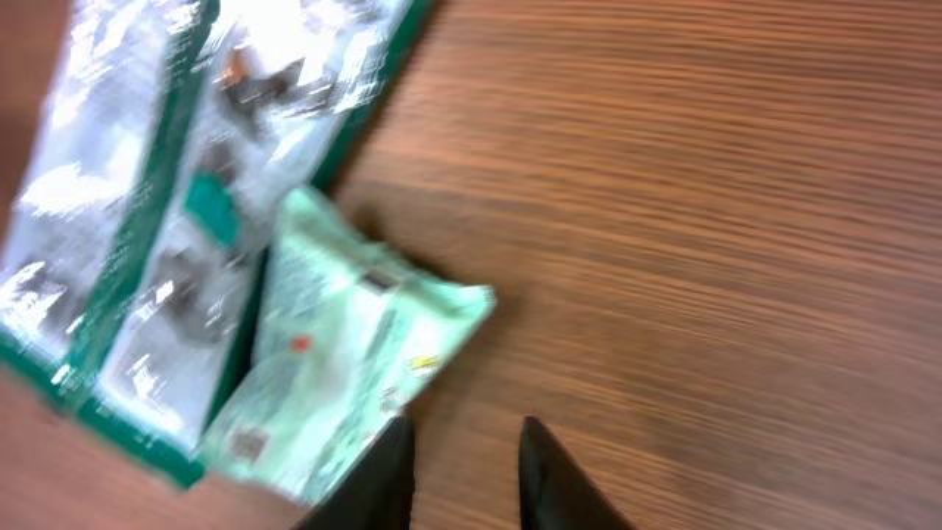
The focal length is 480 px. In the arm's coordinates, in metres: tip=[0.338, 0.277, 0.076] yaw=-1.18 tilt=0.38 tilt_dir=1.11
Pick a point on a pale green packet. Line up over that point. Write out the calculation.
Pale green packet: at (364, 324)
Going straight down, the gripper lands at: (526, 326)
Error right in the picture ≈ -0.056 m
Error up in the picture ≈ 0.001 m
Picture right, in the arm's axes = (cos(yaw), sin(yaw)) = (cos(-1.18), sin(-1.18)) = (0.381, -0.925)
Picture up, in the arm's axes = (-sin(yaw), cos(yaw)) = (0.925, 0.381)
Move = error right * picture right + error up * picture up = -0.056 * (0.381, -0.925) + 0.001 * (0.925, 0.381) = (-0.020, 0.052) m
Goal = tip + move = (0.338, 0.277) + (-0.020, 0.052) = (0.318, 0.329) m
Length of the move = sqrt((-0.020)^2 + 0.052^2) = 0.056 m
Lined up to begin with (within 0.02 m)? 0.056 >= 0.02, so no
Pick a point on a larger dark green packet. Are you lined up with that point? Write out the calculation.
Larger dark green packet: at (139, 237)
Going straight down, the gripper lands at: (526, 326)
Error right in the picture ≈ -0.169 m
Error up in the picture ≈ 0.028 m
Picture right, in the arm's axes = (cos(yaw), sin(yaw)) = (cos(-1.18), sin(-1.18)) = (0.381, -0.925)
Picture up, in the arm's axes = (-sin(yaw), cos(yaw)) = (0.925, 0.381)
Move = error right * picture right + error up * picture up = -0.169 * (0.381, -0.925) + 0.028 * (0.925, 0.381) = (-0.038, 0.167) m
Goal = tip + move = (0.338, 0.277) + (-0.038, 0.167) = (0.300, 0.444) m
Length of the move = sqrt((-0.038)^2 + 0.167^2) = 0.171 m
Lined up (within 0.02 m)? 0.171 >= 0.02, so no
